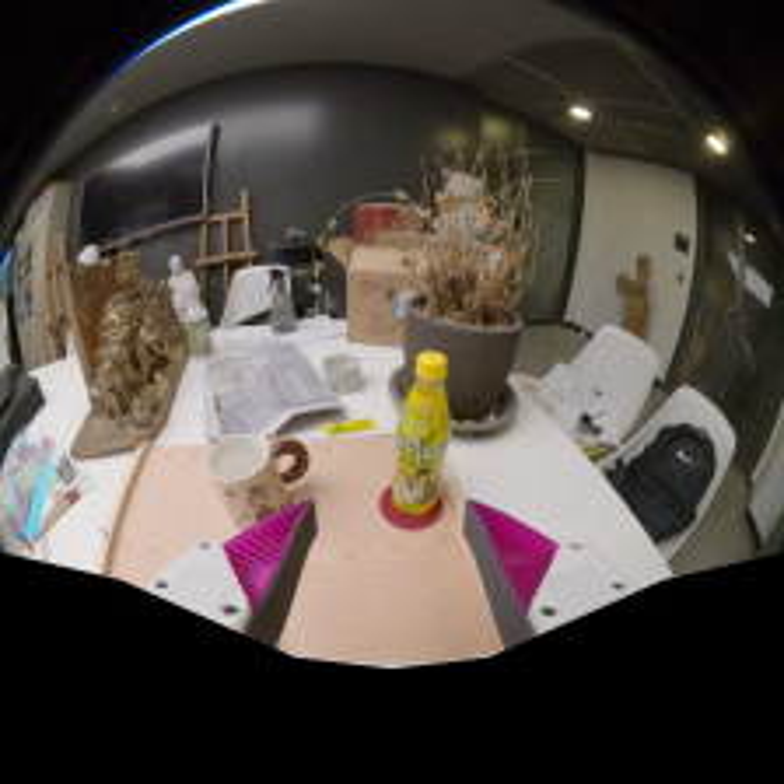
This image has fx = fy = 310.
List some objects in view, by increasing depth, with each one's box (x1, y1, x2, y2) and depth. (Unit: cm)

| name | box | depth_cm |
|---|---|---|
| wooden board | [105, 434, 504, 665] | 30.3 |
| yellow bottle | [392, 350, 452, 514] | 31.8 |
| beige mug | [210, 434, 308, 528] | 37.4 |
| red round coaster | [378, 486, 444, 528] | 39.8 |
| gray plant pot | [402, 298, 522, 420] | 49.3 |
| newspaper | [203, 340, 343, 441] | 62.6 |
| cardboard box | [346, 245, 424, 346] | 76.8 |
| clear spray bottle | [270, 270, 298, 332] | 88.8 |
| white chair | [567, 326, 658, 438] | 110.1 |
| white chair | [220, 266, 290, 329] | 159.1 |
| wooden easel | [196, 189, 259, 304] | 191.0 |

